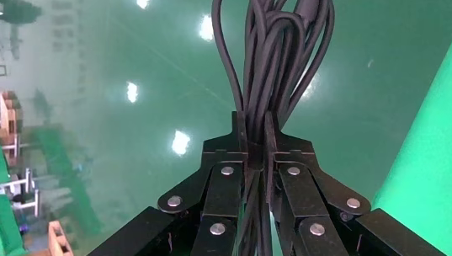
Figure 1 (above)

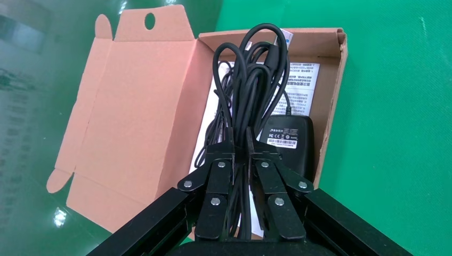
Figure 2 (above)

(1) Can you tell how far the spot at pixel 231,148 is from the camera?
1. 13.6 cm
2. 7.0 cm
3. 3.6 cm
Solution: 1.
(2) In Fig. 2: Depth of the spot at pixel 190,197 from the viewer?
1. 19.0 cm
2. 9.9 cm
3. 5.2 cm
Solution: 2.
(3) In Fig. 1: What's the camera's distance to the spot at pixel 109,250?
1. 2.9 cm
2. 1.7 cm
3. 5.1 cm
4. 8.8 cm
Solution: 4.
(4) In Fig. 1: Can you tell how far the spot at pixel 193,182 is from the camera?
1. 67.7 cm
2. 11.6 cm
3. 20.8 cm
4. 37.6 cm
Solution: 2.
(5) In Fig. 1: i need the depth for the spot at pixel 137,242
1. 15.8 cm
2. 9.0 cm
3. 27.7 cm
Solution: 2.
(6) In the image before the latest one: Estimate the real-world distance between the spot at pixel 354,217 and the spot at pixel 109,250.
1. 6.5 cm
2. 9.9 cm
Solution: 1.
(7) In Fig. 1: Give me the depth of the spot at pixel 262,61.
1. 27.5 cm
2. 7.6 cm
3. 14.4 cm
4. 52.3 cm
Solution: 3.
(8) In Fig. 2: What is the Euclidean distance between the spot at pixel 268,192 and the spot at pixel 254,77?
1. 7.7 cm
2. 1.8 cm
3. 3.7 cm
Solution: 1.
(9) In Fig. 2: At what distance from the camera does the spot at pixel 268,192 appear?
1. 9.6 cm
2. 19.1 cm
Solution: 1.
